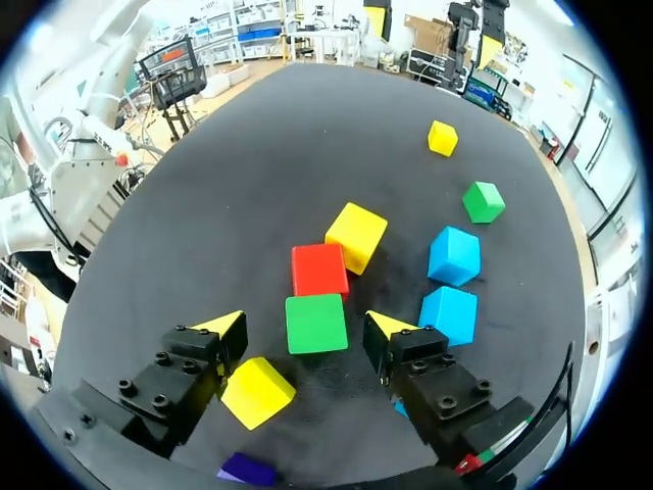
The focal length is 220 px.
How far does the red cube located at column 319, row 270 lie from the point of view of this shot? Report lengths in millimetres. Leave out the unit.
119
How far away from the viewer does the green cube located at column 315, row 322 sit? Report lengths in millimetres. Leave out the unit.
104
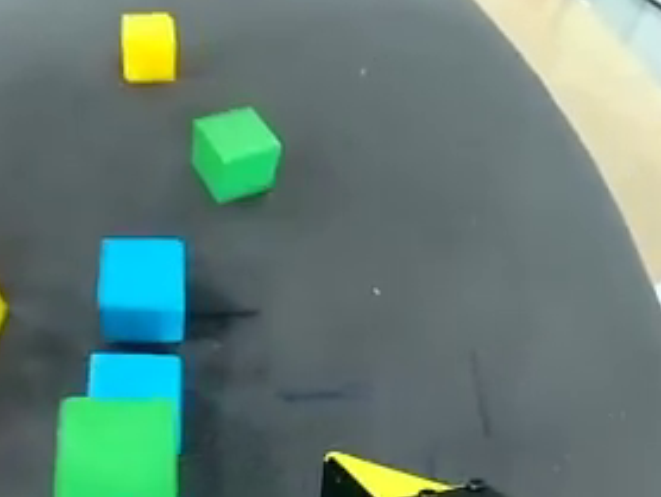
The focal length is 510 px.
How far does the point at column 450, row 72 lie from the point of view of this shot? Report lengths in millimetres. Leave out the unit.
371
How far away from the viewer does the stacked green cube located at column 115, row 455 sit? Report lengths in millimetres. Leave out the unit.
107
